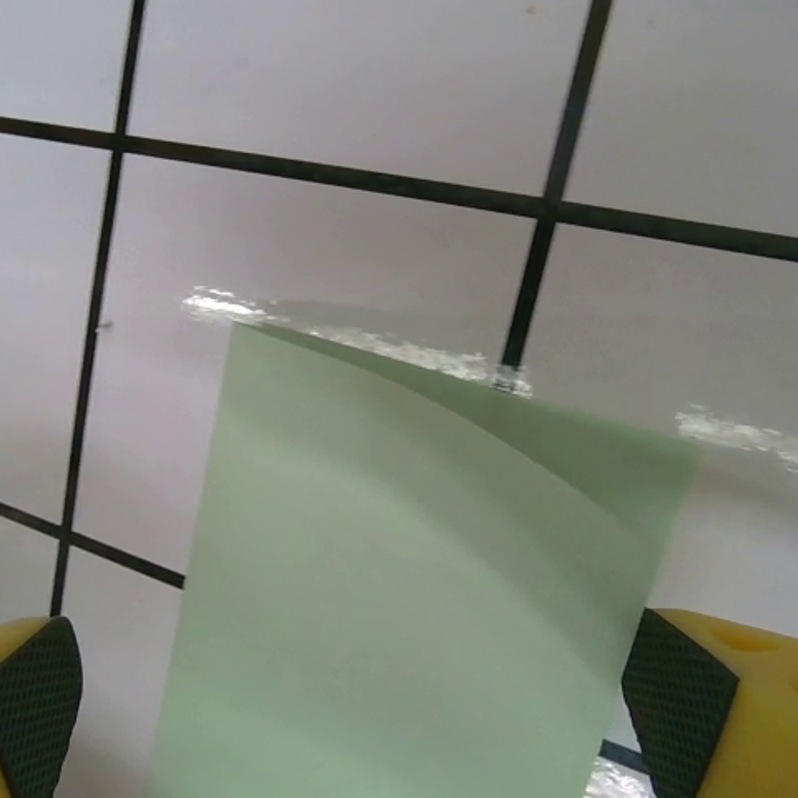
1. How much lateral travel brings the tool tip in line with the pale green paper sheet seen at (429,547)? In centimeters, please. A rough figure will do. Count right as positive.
+2
